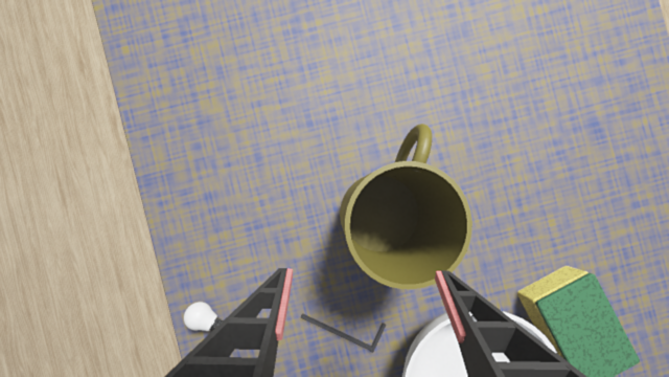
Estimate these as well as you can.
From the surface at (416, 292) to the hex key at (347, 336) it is 79 mm.
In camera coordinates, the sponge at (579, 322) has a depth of 270 mm.
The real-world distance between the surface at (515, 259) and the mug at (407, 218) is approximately 116 mm.
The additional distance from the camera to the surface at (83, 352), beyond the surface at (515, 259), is 597 mm.
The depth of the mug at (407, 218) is 299 mm.
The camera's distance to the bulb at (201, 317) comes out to 278 mm.
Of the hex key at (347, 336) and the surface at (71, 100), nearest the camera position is the hex key at (347, 336).
